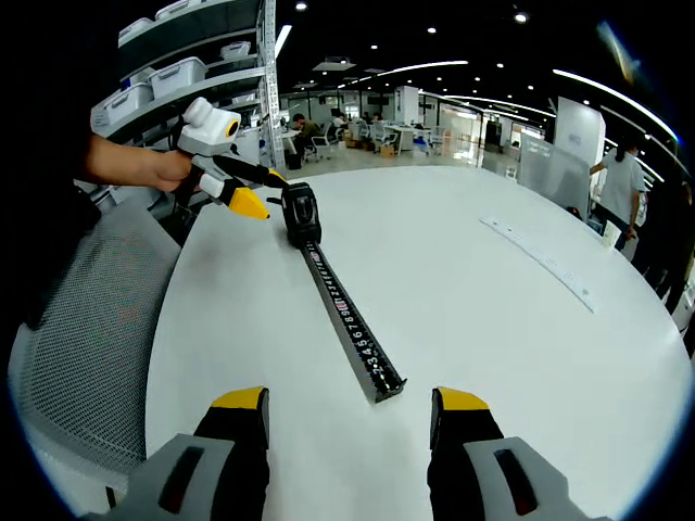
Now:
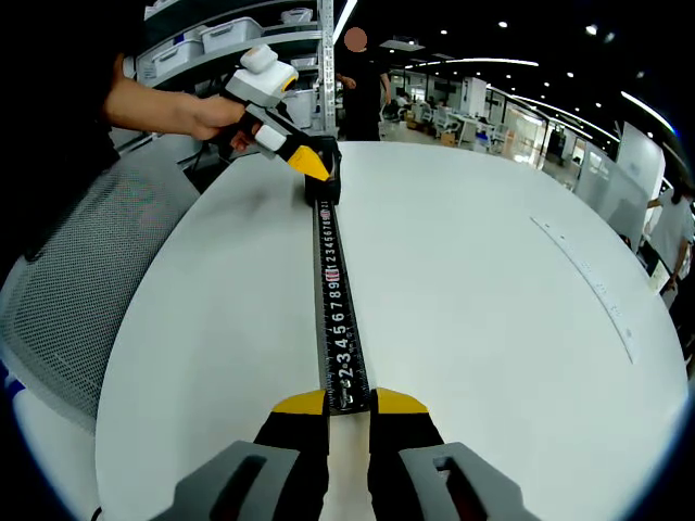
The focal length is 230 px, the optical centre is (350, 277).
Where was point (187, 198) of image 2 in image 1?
[170, 251]
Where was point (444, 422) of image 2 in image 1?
[455, 386]
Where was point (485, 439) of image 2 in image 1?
[488, 390]
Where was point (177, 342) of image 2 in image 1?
[221, 387]
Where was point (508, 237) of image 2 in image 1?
[464, 241]
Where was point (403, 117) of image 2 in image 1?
[341, 137]
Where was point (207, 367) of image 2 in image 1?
hidden
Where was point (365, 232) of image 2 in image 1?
[351, 263]
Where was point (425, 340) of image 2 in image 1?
[422, 335]
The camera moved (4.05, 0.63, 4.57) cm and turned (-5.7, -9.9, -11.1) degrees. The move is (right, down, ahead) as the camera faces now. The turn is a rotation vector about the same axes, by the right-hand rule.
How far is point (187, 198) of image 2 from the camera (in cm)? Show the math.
In image 1: (170, 251)
Lens distortion: too large to triangulate
Depth ≈ 32.6 cm
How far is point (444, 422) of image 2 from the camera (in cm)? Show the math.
In image 1: (455, 386)
Lens distortion: too large to triangulate
Depth ≈ 10.9 cm
